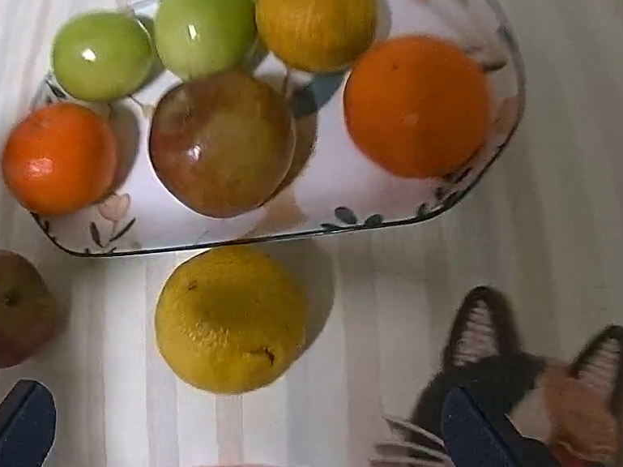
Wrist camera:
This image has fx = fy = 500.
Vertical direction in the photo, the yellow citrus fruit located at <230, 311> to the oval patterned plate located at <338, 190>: up.
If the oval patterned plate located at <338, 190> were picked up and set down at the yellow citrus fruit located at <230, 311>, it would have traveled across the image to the left.
